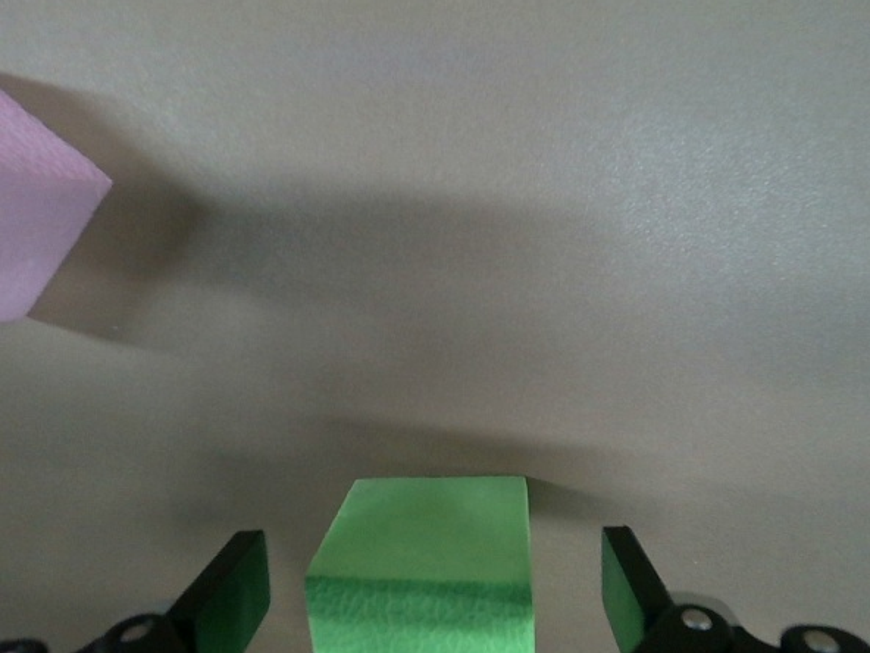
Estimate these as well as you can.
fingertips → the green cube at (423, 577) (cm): 2.9
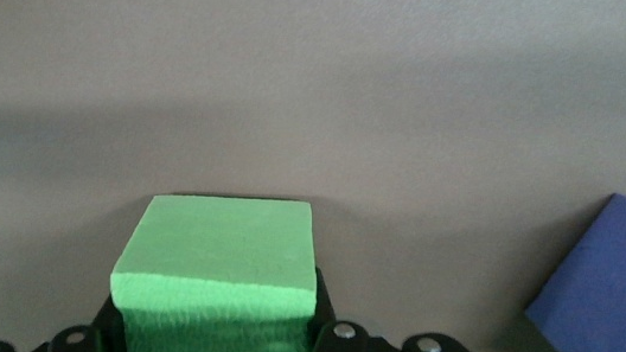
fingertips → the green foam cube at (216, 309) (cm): 4.2
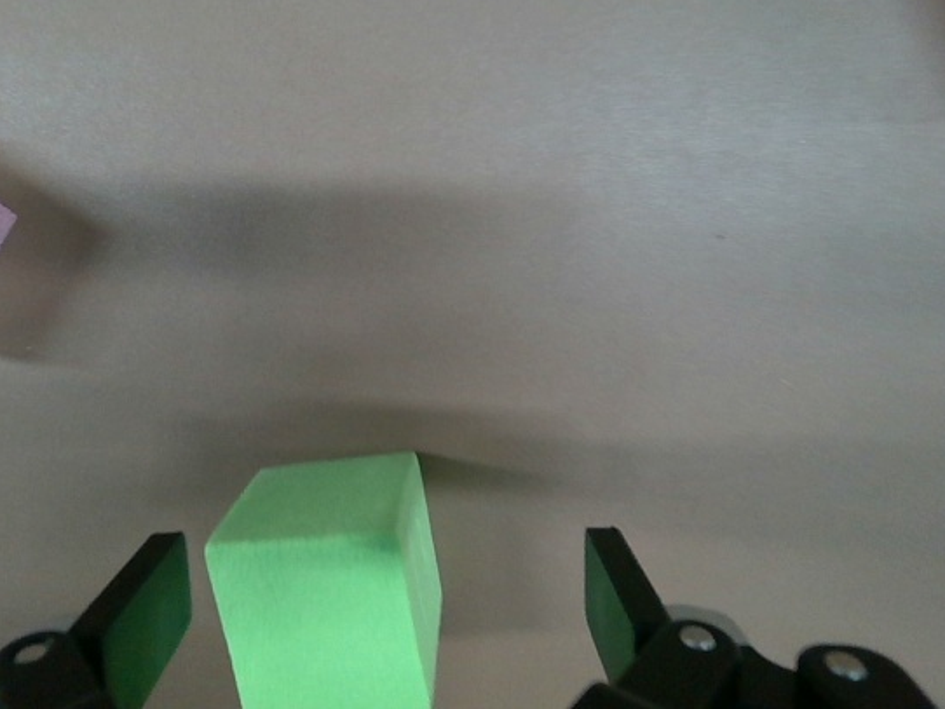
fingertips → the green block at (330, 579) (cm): 2.3
